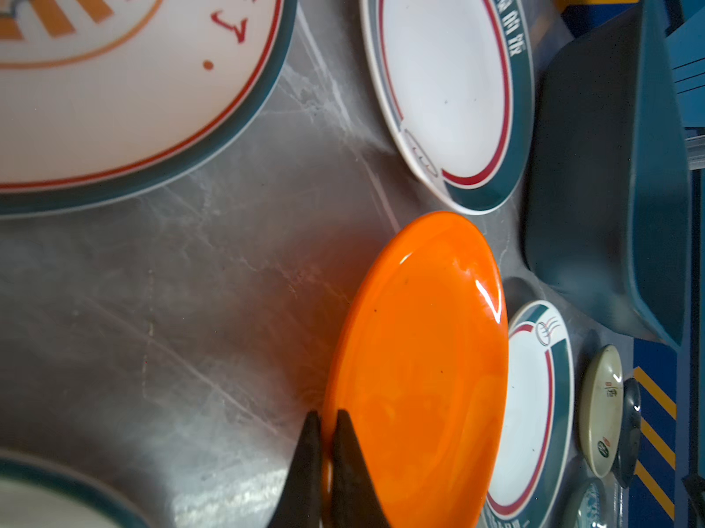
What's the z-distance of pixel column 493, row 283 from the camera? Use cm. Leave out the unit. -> 16.9
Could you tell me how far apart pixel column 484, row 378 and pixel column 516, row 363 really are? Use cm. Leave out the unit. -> 11.8
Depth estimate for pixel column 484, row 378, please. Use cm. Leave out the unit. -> 17.8
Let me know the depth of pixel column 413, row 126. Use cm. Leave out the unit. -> 17.2
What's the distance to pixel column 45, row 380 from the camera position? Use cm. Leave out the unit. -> 7.8
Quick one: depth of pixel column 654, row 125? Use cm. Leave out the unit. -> 37.8
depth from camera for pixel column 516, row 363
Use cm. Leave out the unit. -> 27.3
